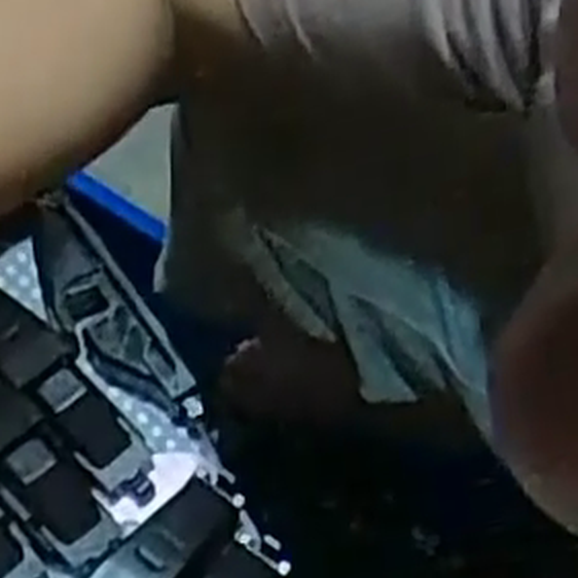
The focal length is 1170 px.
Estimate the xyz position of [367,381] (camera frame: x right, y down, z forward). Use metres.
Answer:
(0.036, 0.042, 0.539)

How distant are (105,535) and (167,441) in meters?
0.03

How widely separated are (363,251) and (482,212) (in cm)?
5.0

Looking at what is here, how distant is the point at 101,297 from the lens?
326 millimetres

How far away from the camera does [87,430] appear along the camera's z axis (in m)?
0.31

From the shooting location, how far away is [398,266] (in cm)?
47.7

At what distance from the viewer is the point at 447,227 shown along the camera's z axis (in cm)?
46.9

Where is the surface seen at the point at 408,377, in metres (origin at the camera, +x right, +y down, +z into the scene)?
(0.055, 0.041, 0.541)

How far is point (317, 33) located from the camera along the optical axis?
1.098 feet

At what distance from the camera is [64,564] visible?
0.30 metres

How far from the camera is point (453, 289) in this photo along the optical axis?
485 mm

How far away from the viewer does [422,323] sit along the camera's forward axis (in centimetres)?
48.9

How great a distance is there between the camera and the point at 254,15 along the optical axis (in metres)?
0.33

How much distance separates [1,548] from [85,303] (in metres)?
0.07

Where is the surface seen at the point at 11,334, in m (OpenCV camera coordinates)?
(-0.074, 0.012, 0.311)
